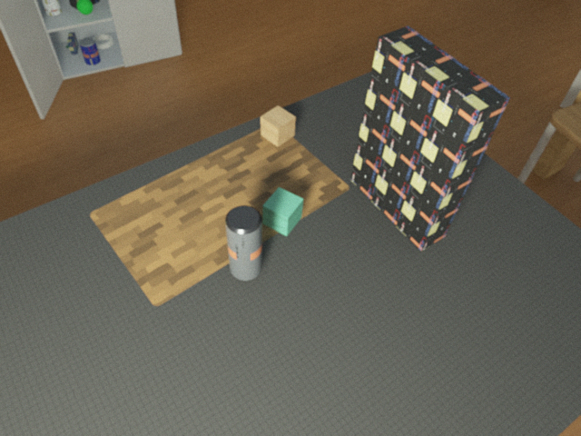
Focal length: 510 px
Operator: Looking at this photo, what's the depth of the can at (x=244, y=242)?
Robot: 73.3 cm
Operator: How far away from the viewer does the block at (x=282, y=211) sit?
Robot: 85.1 cm
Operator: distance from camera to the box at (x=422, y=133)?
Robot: 74.1 cm
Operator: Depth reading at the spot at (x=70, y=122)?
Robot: 221.2 cm
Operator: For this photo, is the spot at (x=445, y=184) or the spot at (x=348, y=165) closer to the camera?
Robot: the spot at (x=445, y=184)
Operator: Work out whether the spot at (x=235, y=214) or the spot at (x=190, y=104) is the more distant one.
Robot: the spot at (x=190, y=104)
